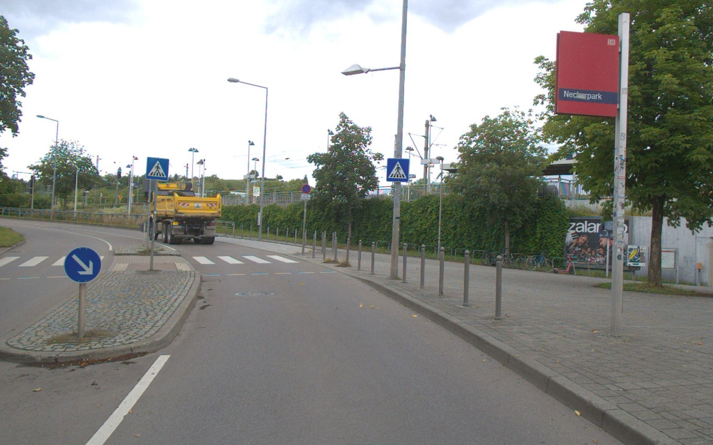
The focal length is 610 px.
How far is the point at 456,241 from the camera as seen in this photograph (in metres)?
40.8

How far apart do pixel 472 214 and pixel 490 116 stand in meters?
6.72

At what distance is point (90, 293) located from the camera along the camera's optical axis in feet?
39.8

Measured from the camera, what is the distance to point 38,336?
7.46 m

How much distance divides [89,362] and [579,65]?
6.71 metres

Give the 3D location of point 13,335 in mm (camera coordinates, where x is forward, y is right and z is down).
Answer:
(8285, -4605, 1448)

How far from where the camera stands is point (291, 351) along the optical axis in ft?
24.0

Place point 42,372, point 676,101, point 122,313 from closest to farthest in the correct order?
point 42,372, point 122,313, point 676,101

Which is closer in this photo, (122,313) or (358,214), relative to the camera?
(122,313)

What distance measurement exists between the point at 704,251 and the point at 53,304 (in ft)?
102

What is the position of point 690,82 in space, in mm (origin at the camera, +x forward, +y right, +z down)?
(17782, 9764, -3910)

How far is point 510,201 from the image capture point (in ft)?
117

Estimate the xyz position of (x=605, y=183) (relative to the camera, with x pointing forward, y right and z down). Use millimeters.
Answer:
(17949, 7331, -1095)

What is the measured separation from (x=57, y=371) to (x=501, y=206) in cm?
3267

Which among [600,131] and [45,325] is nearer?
[45,325]

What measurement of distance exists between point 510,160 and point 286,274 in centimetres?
2156

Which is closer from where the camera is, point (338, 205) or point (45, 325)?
point (45, 325)

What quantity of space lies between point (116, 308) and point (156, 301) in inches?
33.7

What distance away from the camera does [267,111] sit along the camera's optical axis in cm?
4264

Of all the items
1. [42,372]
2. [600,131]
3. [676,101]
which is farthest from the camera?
[676,101]

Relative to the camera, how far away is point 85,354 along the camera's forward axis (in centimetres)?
692

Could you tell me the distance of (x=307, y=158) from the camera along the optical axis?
44.1 metres

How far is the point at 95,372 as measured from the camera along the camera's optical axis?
242 inches
